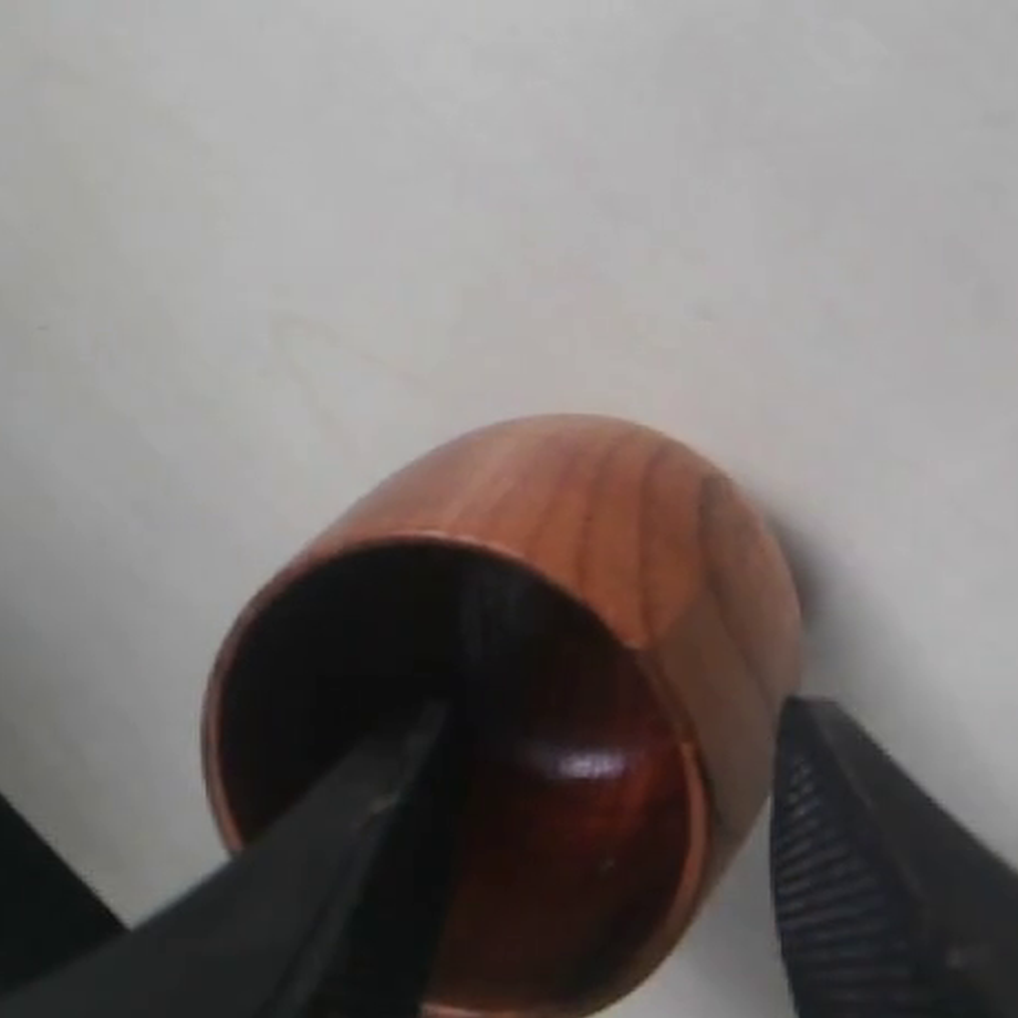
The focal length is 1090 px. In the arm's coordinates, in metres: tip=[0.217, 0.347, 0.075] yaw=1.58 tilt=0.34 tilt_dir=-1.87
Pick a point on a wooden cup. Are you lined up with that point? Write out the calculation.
Wooden cup: at (594, 554)
Spot straight below the gripper: (759, 553)
Offset right in the picture ≈ -0.007 m
Offset up in the picture ≈ 0.022 m
Picture right, in the arm's axes = (cos(yaw), sin(yaw)) = (cos(1.58), sin(1.58)) = (-0.009, 1.000)
Picture up, in the arm's axes = (-sin(yaw), cos(yaw)) = (-1.000, -0.009)
Move = offset right * picture right + offset up * picture up = -0.007 * (-0.009, 1.000) + 0.022 * (-1.000, -0.009) = (-0.022, -0.007) m
Goal = tip + move = (0.217, 0.347) + (-0.022, -0.007) = (0.195, 0.340) m
Length of the move = sqrt((-0.022)^2 + (-0.007)^2) = 0.023 m
Lined up (within 0.02 m)? 0.023 >= 0.02, so no
